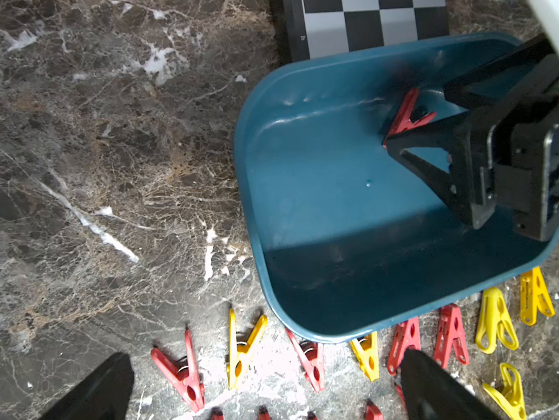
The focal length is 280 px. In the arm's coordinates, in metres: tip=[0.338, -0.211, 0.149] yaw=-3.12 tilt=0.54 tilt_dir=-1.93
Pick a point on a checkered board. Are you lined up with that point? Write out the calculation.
Checkered board: pixel (350, 8)
Where the gripper would land: (227, 277)
Error right in the picture ≈ 0.091 m
Error up in the picture ≈ 0.196 m
Picture right, in the arm's axes = (cos(yaw), sin(yaw)) = (cos(-3.12), sin(-3.12)) = (-1.000, -0.022)
Picture up, in the arm's axes = (-sin(yaw), cos(yaw)) = (0.022, -1.000)
Move = error right × picture right + error up × picture up = 0.091 × (-1.000, -0.022) + 0.196 × (0.022, -1.000) = (-0.087, -0.198) m
Target = tip + move = (0.338, -0.211) + (-0.087, -0.198) = (0.251, -0.409) m
Length of the move = √((-0.087)² + (-0.198)²) = 0.216 m
Lined up (within 0.02 m)? 0.216 ≥ 0.02, so no
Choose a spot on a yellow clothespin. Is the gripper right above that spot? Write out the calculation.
Yellow clothespin: pixel (495, 323)
Where the gripper would land: (227, 277)
Error right in the picture ≈ 0.254 m
Error up in the picture ≈ -0.050 m
Picture right, in the arm's axes = (cos(yaw), sin(yaw)) = (cos(-3.12), sin(-3.12)) = (-1.000, -0.022)
Picture up, in the arm's axes = (-sin(yaw), cos(yaw)) = (0.022, -1.000)
Move = error right × picture right + error up × picture up = 0.254 × (-1.000, -0.022) + (-0.050) × (0.022, -1.000) = (-0.255, 0.044) m
Target = tip + move = (0.338, -0.211) + (-0.255, 0.044) = (0.083, -0.167) m
Length of the move = √((-0.255)² + 0.044²) = 0.259 m
Lined up (within 0.02 m)? 0.259 ≥ 0.02, so no
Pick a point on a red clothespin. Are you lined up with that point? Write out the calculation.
Red clothespin: pixel (183, 376)
Where the gripper would land: (227, 277)
Error right in the picture ≈ -0.033 m
Error up in the picture ≈ -0.067 m
Picture right, in the arm's axes = (cos(yaw), sin(yaw)) = (cos(-3.12), sin(-3.12)) = (-1.000, -0.022)
Picture up, in the arm's axes = (-sin(yaw), cos(yaw)) = (0.022, -1.000)
Move = error right × picture right + error up × picture up = -0.033 × (-1.000, -0.022) + (-0.067) × (0.022, -1.000) = (0.032, 0.068) m
Target = tip + move = (0.338, -0.211) + (0.032, 0.068) = (0.370, -0.143) m
Length of the move = √(0.032² + 0.068²) = 0.075 m
Lined up (within 0.02 m)? 0.075 ≥ 0.02, so no
